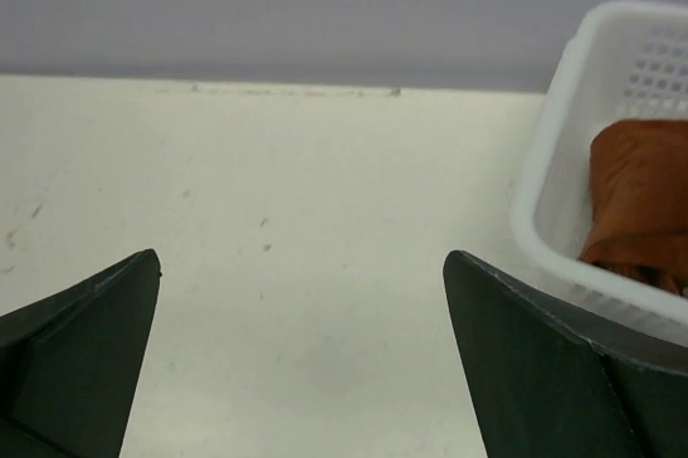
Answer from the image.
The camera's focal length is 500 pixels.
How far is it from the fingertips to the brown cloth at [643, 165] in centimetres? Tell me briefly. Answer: approx 30.4 centimetres
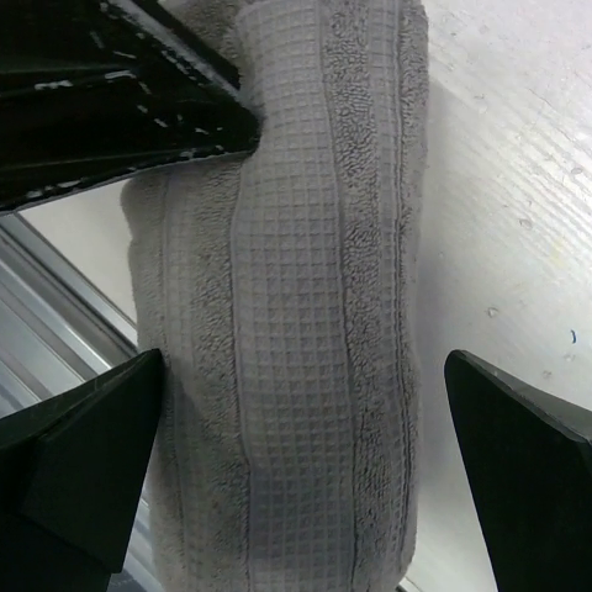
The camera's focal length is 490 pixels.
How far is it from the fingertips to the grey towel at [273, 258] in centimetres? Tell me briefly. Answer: approx 3.8 centimetres
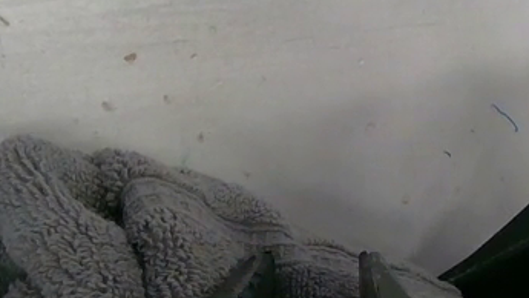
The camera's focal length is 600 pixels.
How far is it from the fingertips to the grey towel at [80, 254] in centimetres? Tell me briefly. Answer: approx 5.4 centimetres
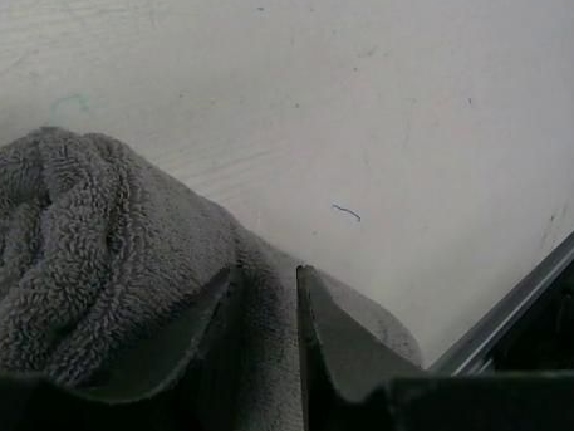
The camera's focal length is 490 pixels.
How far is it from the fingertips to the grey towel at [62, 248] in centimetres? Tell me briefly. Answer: approx 5.9 centimetres
